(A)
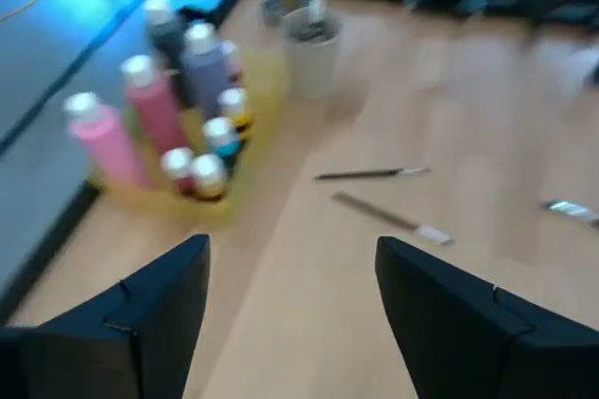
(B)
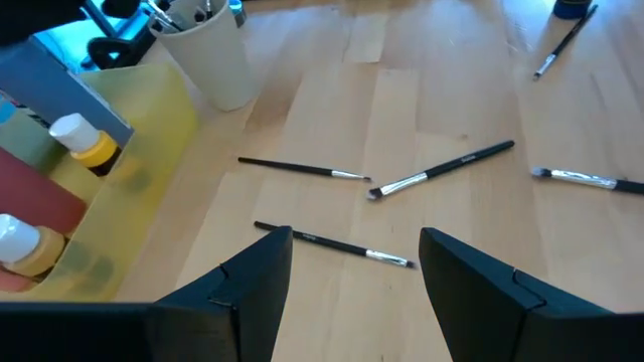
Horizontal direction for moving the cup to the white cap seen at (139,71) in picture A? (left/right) left
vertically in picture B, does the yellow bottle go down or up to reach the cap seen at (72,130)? up
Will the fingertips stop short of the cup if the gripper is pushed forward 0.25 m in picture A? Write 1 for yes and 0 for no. 1
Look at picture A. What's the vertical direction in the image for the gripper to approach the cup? up
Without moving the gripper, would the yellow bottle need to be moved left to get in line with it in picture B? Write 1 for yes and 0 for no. 0
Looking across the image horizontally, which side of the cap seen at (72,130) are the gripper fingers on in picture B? right
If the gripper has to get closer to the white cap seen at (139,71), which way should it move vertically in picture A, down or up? up
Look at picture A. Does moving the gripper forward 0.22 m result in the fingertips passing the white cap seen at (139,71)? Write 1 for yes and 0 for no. 0
